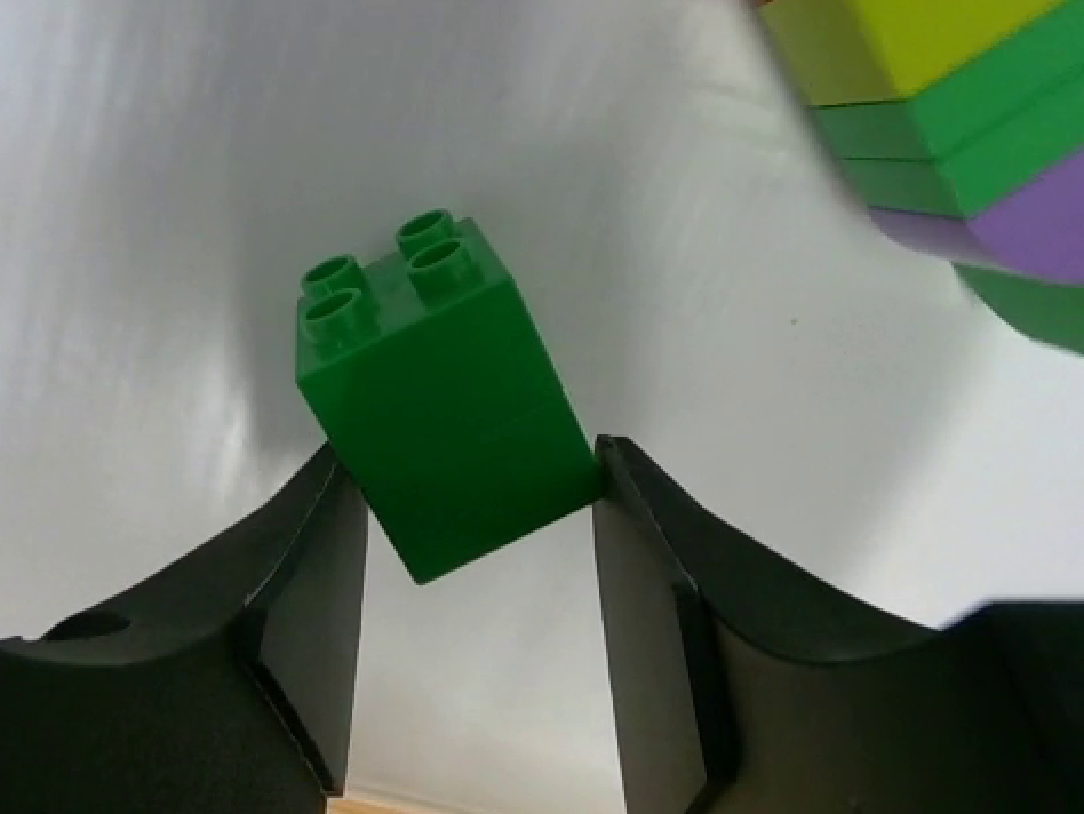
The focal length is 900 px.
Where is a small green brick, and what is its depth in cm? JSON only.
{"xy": [435, 371], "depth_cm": 12.1}
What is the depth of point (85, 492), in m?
0.17
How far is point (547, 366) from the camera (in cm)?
12.3
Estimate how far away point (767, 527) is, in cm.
18.8
